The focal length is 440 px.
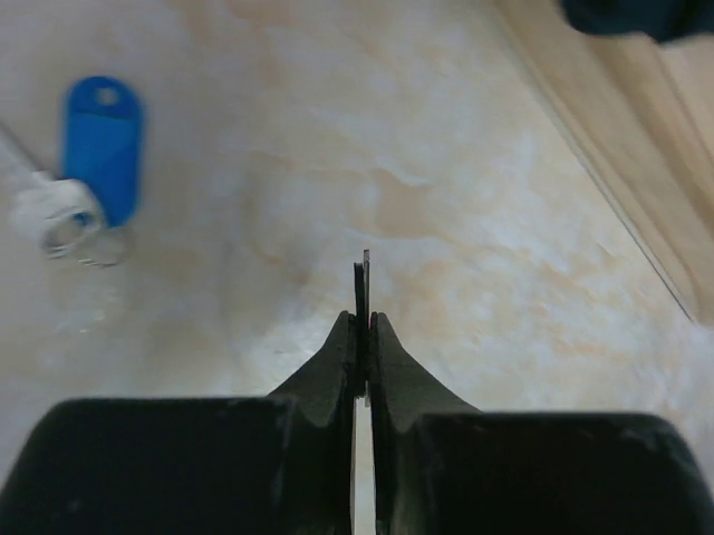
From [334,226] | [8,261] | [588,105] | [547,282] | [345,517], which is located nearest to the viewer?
[345,517]

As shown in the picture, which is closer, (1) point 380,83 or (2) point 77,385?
(2) point 77,385

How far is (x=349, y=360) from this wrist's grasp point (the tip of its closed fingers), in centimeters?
4.9

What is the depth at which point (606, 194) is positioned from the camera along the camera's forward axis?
25.0cm

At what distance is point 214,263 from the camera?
163 mm

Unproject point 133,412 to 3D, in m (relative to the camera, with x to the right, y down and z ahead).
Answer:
(-0.018, 0.011, 0.034)

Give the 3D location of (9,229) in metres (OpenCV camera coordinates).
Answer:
(-0.111, -0.012, 0.135)

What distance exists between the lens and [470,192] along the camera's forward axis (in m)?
0.210

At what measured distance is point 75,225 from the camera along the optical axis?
5.55 inches

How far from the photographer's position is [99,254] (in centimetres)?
14.7

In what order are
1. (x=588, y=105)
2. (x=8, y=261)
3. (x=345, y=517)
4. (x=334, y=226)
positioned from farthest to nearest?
(x=588, y=105) → (x=334, y=226) → (x=8, y=261) → (x=345, y=517)

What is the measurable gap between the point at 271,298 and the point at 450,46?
0.450ft

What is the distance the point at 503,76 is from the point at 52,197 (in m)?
0.196

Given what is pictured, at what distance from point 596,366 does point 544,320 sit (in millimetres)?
58

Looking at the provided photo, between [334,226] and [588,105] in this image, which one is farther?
[588,105]

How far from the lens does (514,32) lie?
0.646ft

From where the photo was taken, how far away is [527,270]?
0.232 m

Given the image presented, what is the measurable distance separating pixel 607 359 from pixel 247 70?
0.260m

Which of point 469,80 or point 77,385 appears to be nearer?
point 77,385

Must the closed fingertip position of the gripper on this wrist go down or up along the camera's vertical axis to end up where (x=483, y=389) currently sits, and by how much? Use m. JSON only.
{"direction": "down", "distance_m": 0.045}

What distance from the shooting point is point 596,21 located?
13.9cm

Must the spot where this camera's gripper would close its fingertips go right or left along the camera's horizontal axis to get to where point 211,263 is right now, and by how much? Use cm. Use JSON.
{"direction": "left", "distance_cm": 5.7}

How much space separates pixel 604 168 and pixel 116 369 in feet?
0.816

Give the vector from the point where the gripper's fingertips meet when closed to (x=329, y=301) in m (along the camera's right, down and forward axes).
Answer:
(-0.015, -0.005, 0.036)

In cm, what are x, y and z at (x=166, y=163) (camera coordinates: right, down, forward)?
(-6.9, -3.7, 15.2)

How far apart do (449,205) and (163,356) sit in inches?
5.41

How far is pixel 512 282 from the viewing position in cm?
22.8
